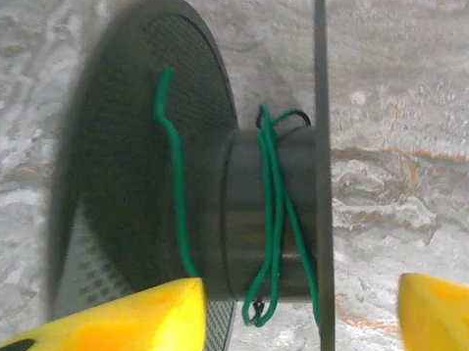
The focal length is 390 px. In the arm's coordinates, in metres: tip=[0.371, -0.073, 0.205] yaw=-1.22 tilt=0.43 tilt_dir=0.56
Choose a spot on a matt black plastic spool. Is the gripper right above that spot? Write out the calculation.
Matt black plastic spool: at (122, 141)
Where the gripper would land: (312, 237)
Gap right in the image ≈ -0.060 m
Gap up in the image ≈ 0.037 m
Image right, in the arm's axes = (cos(yaw), sin(yaw)) = (cos(-1.22), sin(-1.22)) = (0.344, -0.939)
Image up, in the arm's axes = (-sin(yaw), cos(yaw)) = (0.939, 0.344)
Move = gap right × image right + gap up × image up = -0.060 × (0.344, -0.939) + 0.037 × (0.939, 0.344) = (0.014, 0.069) m
Goal = tip + move = (0.371, -0.073) + (0.014, 0.069) = (0.385, -0.004) m
Length of the move = √(0.014² + 0.069²) = 0.070 m
Lined up (within 0.02 m)? 0.070 ≥ 0.02, so no
